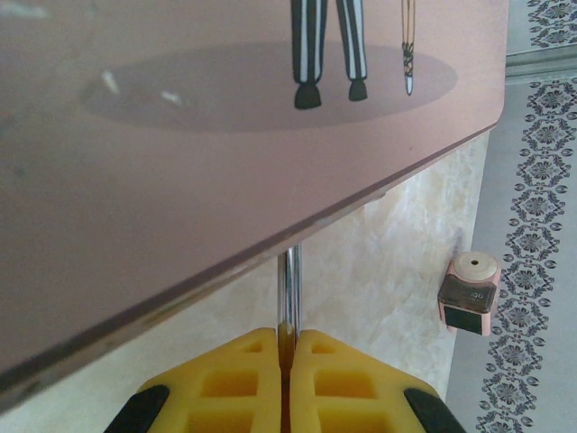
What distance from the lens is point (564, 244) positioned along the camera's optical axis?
53.6 cm

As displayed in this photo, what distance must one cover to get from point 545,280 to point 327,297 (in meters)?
0.492

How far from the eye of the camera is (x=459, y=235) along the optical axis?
1.575ft

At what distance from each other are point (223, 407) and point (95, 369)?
0.264 ft

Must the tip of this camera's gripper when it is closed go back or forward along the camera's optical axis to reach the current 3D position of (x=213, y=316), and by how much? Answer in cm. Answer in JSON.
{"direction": "forward", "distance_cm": 6.1}

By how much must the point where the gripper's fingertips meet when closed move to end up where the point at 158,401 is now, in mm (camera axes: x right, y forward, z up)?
(-22, -35, 4)

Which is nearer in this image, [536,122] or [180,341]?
[180,341]

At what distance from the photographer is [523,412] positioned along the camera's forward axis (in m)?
0.527

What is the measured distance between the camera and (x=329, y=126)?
0.063m

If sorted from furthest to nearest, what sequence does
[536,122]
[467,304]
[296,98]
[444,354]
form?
[536,122] → [444,354] → [467,304] → [296,98]

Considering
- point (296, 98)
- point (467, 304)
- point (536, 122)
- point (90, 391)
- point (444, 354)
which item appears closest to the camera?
point (296, 98)

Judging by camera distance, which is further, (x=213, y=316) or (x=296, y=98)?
(x=213, y=316)

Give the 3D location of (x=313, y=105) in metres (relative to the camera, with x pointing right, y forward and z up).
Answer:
(0.005, 0.060, 0.019)

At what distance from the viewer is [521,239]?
0.570 meters

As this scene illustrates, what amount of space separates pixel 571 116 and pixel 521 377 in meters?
0.418

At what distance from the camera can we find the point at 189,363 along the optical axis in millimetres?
73

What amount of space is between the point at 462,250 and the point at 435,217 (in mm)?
151

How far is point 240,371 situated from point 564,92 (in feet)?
2.378

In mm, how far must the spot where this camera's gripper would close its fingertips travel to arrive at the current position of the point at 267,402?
35

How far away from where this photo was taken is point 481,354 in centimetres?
57.3

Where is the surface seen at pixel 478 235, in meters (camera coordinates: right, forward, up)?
(0.338, 0.609, -0.028)

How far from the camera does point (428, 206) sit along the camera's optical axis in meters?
0.363

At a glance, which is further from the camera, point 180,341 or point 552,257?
point 552,257

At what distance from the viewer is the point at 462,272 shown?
0.435 m

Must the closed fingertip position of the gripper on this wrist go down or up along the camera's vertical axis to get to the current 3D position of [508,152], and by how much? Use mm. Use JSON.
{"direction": "up", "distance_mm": 150}

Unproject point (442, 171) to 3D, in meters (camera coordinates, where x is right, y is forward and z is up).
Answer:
(0.174, 0.386, 0.052)

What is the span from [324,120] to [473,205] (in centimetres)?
54.3
